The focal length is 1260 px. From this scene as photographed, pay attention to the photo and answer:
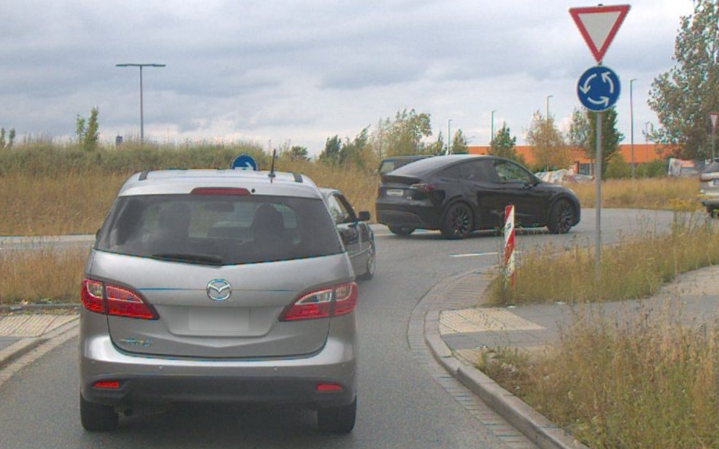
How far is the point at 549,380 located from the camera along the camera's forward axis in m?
9.09

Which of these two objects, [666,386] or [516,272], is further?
[516,272]

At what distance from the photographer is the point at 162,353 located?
7.21 m

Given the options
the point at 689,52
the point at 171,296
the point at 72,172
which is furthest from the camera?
the point at 689,52

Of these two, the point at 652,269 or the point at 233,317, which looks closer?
the point at 233,317

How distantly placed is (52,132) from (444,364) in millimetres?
30800

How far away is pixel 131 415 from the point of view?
7.20 m

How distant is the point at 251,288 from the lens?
7.44 meters

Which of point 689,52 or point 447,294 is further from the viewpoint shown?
point 689,52

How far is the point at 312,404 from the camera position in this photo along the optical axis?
7.47 meters

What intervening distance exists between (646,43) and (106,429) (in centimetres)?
1182

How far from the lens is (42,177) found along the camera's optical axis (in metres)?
32.4

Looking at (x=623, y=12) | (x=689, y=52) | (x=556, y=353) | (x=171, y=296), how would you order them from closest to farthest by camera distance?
(x=171, y=296) → (x=556, y=353) → (x=623, y=12) → (x=689, y=52)

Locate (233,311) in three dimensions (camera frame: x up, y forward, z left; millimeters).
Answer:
(-493, 7471, 750)

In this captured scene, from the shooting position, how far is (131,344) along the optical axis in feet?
23.5

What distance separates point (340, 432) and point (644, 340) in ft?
7.48

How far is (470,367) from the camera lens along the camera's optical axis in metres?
10.0

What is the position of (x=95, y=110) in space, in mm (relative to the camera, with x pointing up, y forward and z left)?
(3128, 35983, 7630)

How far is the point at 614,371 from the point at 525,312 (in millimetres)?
6261

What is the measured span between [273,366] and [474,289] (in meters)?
9.87

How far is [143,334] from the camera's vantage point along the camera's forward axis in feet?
23.7

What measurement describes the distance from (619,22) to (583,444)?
36.1 feet

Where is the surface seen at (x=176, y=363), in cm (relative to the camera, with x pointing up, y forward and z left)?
(-76, 714, 104)
